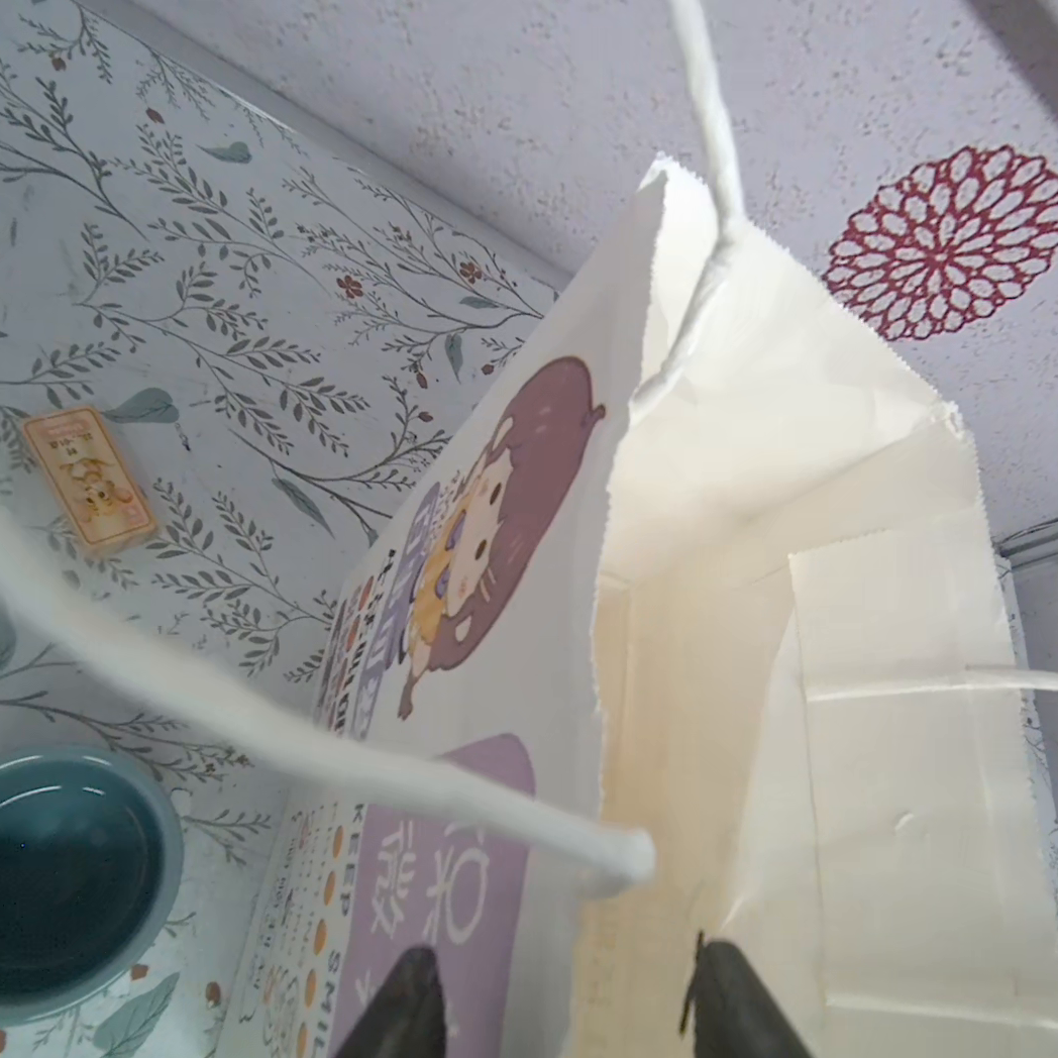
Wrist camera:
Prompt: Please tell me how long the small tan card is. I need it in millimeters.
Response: The actual length of the small tan card is close to 63 mm.

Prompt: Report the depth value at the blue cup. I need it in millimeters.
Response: The distance between the lens and the blue cup is 255 mm.

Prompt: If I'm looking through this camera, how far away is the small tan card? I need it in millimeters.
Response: The photo places the small tan card at a depth of 295 mm.

